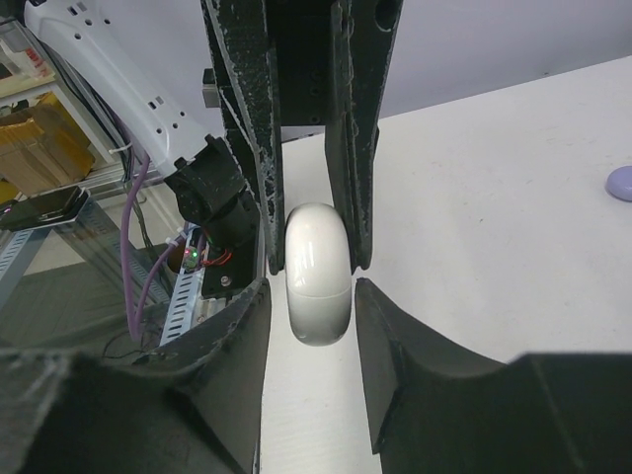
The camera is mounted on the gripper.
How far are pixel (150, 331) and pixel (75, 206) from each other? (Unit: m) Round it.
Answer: 0.37
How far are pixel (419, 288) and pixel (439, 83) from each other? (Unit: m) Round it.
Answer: 0.48
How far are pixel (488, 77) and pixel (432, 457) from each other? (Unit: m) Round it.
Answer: 0.81
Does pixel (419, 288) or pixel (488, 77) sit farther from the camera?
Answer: pixel (488, 77)
